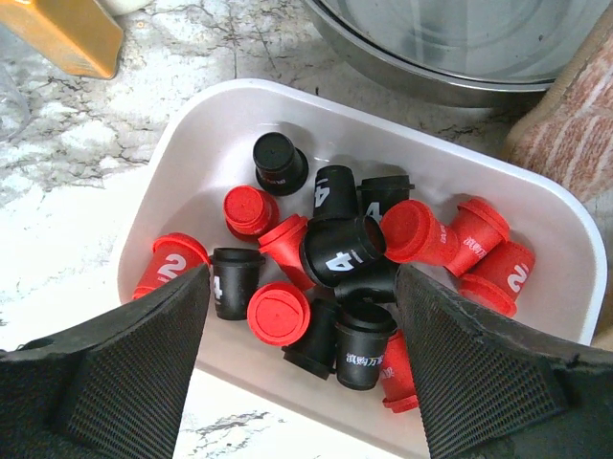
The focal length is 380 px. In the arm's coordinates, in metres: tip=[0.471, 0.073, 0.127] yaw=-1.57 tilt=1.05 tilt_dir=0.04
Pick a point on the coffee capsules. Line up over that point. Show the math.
Coffee capsules: at (342, 251)
Where the gripper would land: (308, 284)
Offset right in the picture ≈ 0.021 m
Offset up in the picture ≈ 0.016 m
Picture right, in the arm's axes = (cos(yaw), sin(yaw)) = (cos(-1.57), sin(-1.57)) = (0.001, -1.000)
Picture up, in the arm's axes = (-sin(yaw), cos(yaw)) = (1.000, 0.001)
Move = offset right × picture right + offset up × picture up = 0.021 × (0.001, -1.000) + 0.016 × (1.000, 0.001) = (0.016, -0.021) m
Goal = tip + move = (0.471, 0.073) + (0.016, -0.021) = (0.487, 0.052) m
Distance to move = √(0.016² + (-0.021)²) = 0.026 m
Lined up to begin with (within 0.02 m)? 0.026 ≥ 0.02, so no
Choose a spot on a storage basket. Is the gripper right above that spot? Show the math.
Storage basket: at (182, 143)
Where the gripper would land: (308, 284)
Offset right in the picture ≈ -0.071 m
Offset up in the picture ≈ 0.080 m
Picture right, in the arm's axes = (cos(yaw), sin(yaw)) = (cos(-1.57), sin(-1.57)) = (0.001, -1.000)
Picture up, in the arm's axes = (-sin(yaw), cos(yaw)) = (1.000, 0.001)
Move = offset right × picture right + offset up × picture up = -0.071 × (0.001, -1.000) + 0.080 × (1.000, 0.001) = (0.080, 0.071) m
Goal = tip + move = (0.471, 0.073) + (0.080, 0.071) = (0.551, 0.144) m
Distance to move = √(0.080² + 0.071²) = 0.107 m
Lined up (within 0.02 m)? 0.107 ≥ 0.02, so no
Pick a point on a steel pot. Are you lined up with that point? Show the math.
Steel pot: at (460, 49)
Where the gripper would land: (308, 284)
Offset right in the picture ≈ 0.109 m
Offset up in the picture ≈ 0.169 m
Picture right, in the arm's axes = (cos(yaw), sin(yaw)) = (cos(-1.57), sin(-1.57)) = (0.001, -1.000)
Picture up, in the arm's axes = (-sin(yaw), cos(yaw)) = (1.000, 0.001)
Move = offset right × picture right + offset up × picture up = 0.109 × (0.001, -1.000) + 0.169 × (1.000, 0.001) = (0.169, -0.109) m
Goal = tip + move = (0.471, 0.073) + (0.169, -0.109) = (0.640, -0.036) m
Distance to move = √(0.169² + (-0.109)²) = 0.201 m
Lined up (within 0.02 m)? 0.201 ≥ 0.02, so no
